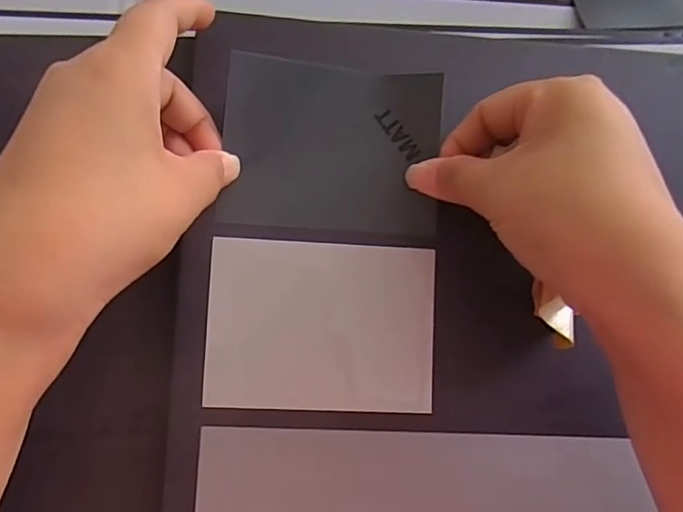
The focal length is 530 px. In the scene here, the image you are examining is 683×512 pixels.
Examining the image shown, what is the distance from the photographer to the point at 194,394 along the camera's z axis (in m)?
0.240

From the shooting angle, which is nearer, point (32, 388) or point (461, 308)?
point (32, 388)

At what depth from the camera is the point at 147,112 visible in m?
0.179

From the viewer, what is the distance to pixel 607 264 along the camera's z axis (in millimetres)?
178

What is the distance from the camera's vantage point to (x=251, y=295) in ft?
0.840

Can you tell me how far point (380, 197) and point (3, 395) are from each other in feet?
0.596

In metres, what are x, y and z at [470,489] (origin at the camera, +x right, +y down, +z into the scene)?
(0.063, 0.115, 0.265)

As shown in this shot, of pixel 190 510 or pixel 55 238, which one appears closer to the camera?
pixel 55 238

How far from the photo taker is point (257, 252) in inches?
10.14

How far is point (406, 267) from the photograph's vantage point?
0.877 ft

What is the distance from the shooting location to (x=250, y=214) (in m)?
0.254

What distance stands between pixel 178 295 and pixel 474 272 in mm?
143

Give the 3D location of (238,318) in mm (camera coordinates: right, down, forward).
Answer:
(-50, 30, 253)

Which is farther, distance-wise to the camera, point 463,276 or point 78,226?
point 463,276

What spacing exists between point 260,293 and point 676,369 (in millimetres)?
170

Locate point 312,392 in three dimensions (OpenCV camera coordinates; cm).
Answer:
(-1.5, 6.8, 26.0)

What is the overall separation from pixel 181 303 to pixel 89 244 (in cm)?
8.6

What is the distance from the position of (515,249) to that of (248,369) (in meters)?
0.134

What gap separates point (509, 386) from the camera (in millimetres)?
256

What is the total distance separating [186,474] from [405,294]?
13.4cm

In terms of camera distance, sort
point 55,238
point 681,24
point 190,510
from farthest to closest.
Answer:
point 681,24
point 190,510
point 55,238

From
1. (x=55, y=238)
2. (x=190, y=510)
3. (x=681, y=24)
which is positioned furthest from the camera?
(x=681, y=24)

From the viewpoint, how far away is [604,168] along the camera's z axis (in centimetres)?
18.7
